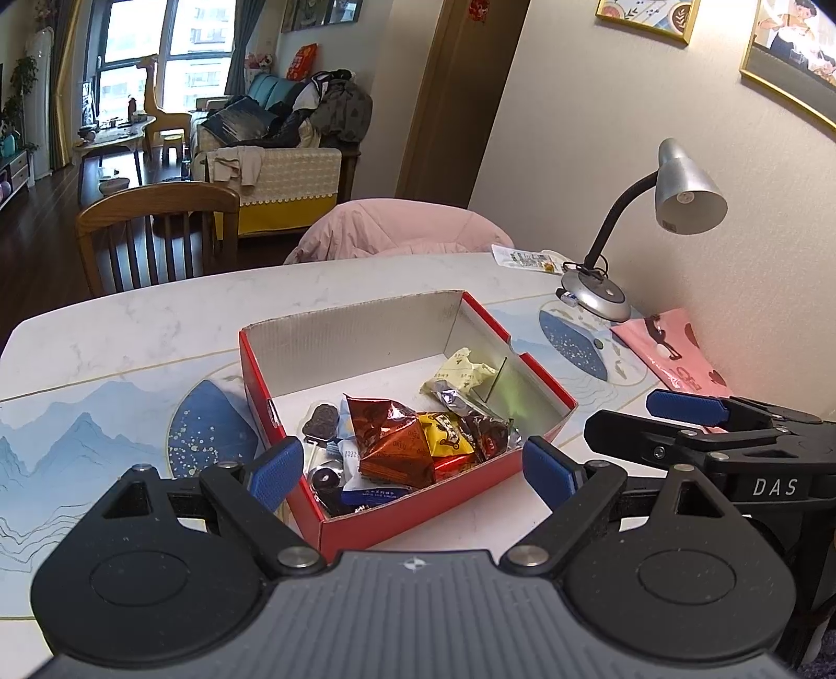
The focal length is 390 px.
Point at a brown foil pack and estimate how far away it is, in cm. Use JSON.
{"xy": [393, 446], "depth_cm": 30.9}
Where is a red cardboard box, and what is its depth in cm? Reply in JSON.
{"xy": [384, 347], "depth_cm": 48.0}
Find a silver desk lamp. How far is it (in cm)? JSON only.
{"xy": [692, 203], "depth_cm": 52.3}
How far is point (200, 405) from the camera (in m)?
0.39
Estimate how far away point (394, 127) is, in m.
1.99
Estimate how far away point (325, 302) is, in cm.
58.7
